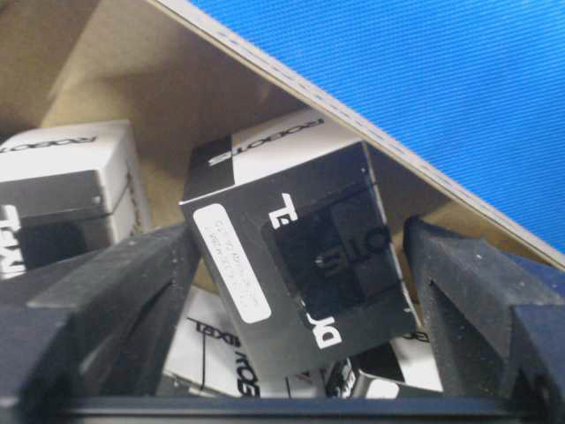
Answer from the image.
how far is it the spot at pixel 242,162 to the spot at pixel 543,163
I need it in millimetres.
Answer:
Around 112 mm, point to point.
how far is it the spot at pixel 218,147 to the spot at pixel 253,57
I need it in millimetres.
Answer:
Around 48 mm, point to point.
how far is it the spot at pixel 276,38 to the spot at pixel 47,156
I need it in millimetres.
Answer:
Around 75 mm, point to point.
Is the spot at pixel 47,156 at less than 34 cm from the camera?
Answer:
yes
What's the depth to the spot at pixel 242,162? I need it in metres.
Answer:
The depth is 0.155 m.
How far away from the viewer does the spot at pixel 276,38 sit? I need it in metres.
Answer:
Close to 0.174 m.
